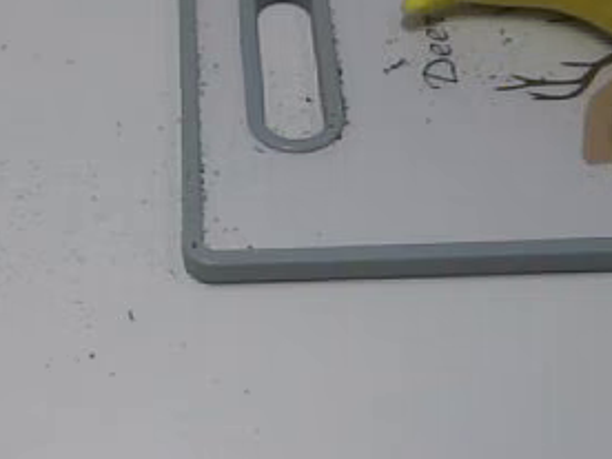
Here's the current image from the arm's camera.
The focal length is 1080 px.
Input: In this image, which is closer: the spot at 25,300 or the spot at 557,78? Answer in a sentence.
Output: The spot at 25,300 is in front.
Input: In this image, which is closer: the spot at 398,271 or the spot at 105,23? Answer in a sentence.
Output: The spot at 398,271 is in front.
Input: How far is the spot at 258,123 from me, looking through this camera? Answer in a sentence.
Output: I'd say 45.9 centimetres.
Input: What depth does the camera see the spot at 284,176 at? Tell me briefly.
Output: 44.1 centimetres, roughly.
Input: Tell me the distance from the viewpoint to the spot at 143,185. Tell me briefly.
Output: 44.1 centimetres.
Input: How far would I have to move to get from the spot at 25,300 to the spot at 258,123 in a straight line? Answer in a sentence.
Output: I'd say 12.5 centimetres.
